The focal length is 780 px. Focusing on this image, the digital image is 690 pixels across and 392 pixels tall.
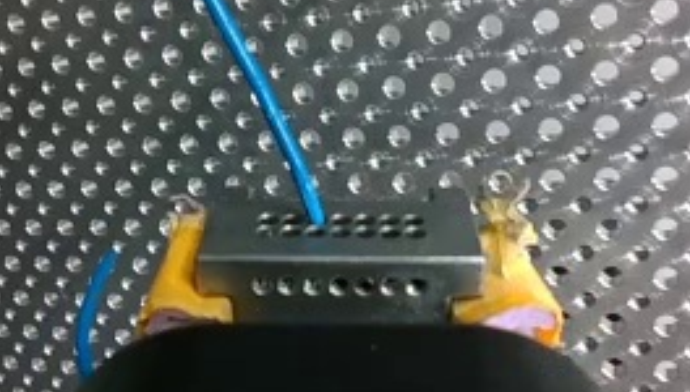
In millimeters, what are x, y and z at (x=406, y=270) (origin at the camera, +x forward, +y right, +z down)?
(126, 10, 12)

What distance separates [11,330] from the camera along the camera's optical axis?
43.7 centimetres

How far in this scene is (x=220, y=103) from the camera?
1.139ft

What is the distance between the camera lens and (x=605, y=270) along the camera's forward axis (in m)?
0.313

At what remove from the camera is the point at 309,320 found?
13.6 cm

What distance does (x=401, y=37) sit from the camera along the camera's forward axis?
307 mm

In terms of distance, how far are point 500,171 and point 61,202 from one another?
0.725 feet

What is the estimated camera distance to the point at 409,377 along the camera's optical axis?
0.275 ft

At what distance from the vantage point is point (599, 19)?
0.281 metres

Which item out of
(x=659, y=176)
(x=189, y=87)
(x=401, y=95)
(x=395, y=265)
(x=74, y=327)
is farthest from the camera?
(x=74, y=327)

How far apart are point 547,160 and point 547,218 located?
24 mm

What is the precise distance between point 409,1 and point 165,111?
0.406ft

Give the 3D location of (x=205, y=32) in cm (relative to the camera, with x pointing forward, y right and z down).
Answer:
(33.6, -6.0, -7.0)

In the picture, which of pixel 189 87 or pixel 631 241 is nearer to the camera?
pixel 631 241

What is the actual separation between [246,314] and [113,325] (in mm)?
301

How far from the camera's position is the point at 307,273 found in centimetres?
12.7
